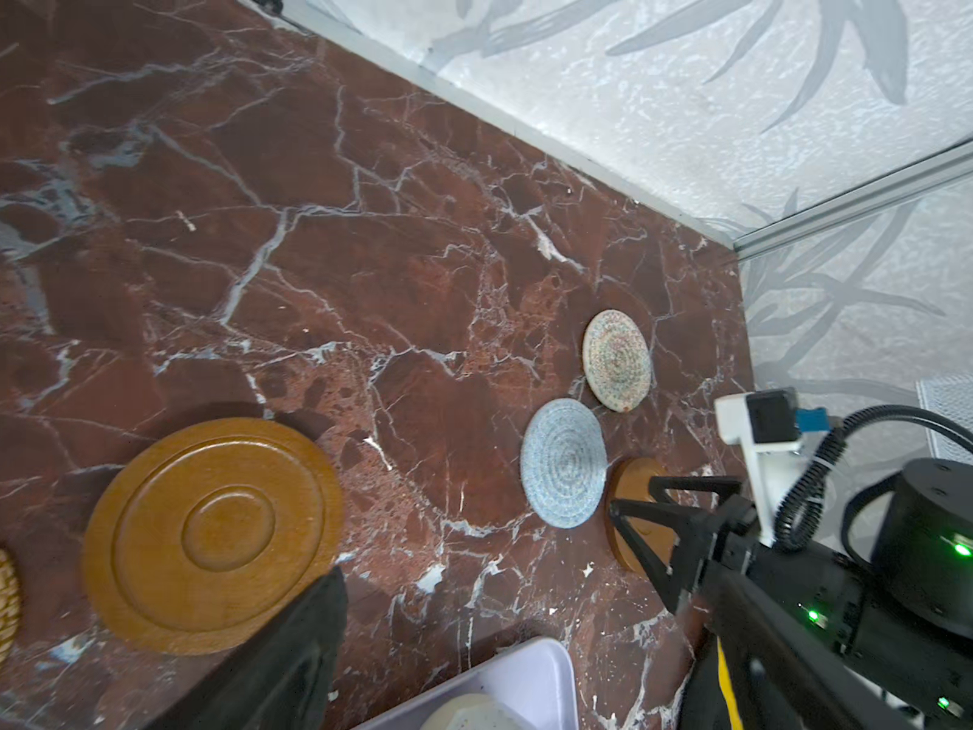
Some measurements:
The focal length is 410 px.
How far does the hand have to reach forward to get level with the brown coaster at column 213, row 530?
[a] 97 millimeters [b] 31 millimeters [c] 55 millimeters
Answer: [a]
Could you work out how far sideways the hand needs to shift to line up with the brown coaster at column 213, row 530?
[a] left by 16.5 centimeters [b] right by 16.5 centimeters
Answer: [a]
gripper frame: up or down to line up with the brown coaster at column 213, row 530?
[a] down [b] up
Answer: [a]
